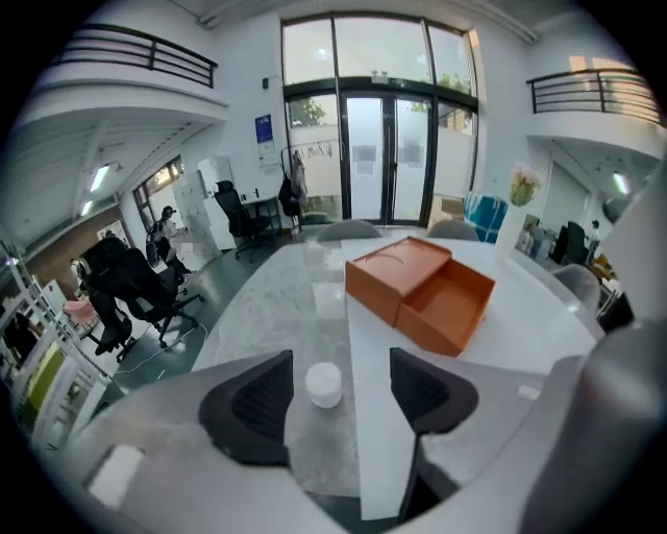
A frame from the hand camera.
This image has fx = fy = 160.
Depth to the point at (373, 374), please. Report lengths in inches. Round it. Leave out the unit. 8
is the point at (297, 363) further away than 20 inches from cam No
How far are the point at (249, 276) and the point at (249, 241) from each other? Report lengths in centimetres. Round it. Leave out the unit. 101
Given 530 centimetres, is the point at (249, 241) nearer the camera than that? Yes
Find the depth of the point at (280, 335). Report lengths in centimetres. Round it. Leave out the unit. 27
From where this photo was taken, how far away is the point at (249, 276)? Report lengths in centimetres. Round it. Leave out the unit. 174
